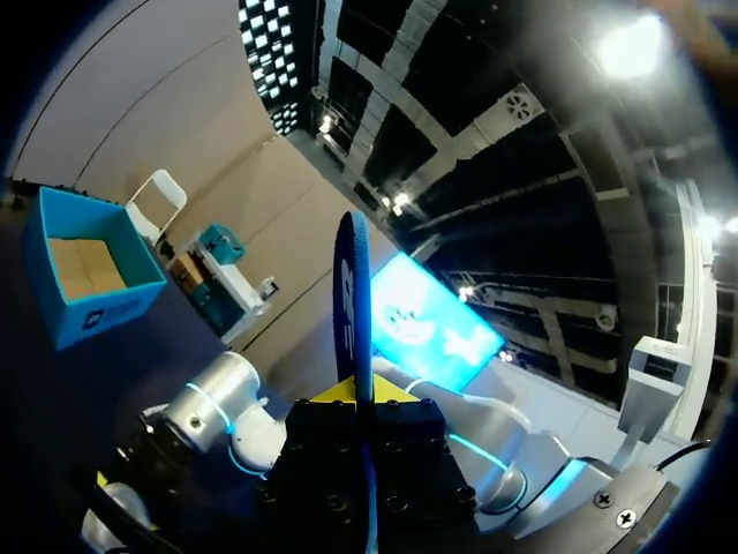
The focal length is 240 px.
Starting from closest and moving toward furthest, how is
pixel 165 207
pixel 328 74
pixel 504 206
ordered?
pixel 165 207, pixel 504 206, pixel 328 74

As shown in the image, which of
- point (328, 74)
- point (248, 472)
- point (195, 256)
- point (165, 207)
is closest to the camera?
point (248, 472)

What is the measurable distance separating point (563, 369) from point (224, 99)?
8982mm

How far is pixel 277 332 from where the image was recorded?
6.523 ft

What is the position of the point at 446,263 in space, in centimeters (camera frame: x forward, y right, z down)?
(698.6, 239.0, -56.7)

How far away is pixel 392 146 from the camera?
5277mm

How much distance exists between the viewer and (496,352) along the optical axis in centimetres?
134.7

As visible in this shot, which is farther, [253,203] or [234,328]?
[253,203]

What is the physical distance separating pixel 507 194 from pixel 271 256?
436.8 centimetres

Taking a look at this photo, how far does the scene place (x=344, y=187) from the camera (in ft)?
23.59

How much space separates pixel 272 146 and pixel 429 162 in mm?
3753

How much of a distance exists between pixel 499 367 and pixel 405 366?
1.53 m

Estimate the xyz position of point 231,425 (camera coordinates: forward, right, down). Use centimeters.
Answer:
(30.0, -21.8, 23.0)

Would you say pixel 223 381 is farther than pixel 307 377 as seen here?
No

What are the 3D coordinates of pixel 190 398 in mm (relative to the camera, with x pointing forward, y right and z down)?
(267, -265, 175)

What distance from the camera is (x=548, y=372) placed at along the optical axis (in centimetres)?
549.0

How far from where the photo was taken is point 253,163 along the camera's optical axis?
7.155 feet

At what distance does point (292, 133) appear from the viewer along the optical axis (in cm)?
646.4

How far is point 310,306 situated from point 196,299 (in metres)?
0.96

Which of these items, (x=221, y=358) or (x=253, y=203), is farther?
(x=253, y=203)

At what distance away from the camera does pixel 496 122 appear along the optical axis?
3126 mm

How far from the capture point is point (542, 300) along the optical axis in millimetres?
4815

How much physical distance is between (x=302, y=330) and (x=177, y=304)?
4.544 feet
